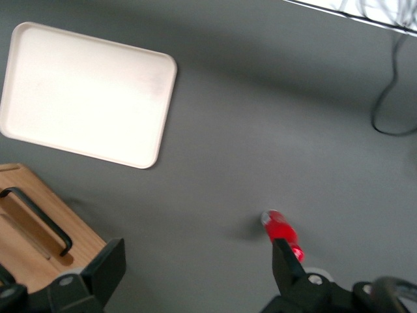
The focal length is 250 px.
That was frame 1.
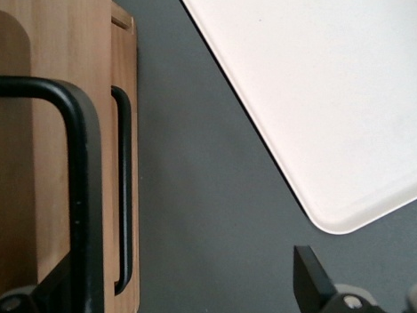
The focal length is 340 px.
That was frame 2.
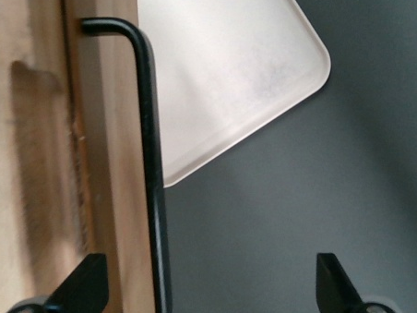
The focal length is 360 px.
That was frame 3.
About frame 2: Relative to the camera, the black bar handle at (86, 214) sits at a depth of 0.114 meters.
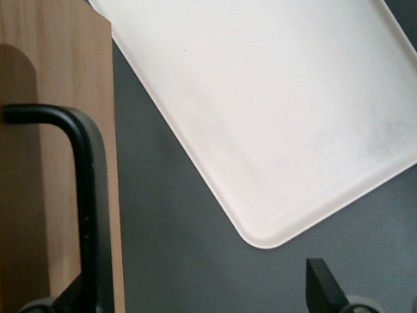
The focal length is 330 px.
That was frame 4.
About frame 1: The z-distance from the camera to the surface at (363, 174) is 0.593 meters.
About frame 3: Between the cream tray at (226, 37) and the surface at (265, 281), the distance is 0.308 meters.
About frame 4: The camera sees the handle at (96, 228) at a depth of 0.115 meters.
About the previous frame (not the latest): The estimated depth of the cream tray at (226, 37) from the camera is 0.407 meters.
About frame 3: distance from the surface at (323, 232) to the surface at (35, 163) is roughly 0.374 meters
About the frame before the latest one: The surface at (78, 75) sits 0.158 meters from the camera.
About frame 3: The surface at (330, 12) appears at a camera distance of 0.386 meters.
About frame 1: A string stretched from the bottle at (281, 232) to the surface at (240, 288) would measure 0.242 meters.
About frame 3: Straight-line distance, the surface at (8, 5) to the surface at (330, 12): 0.350 meters.
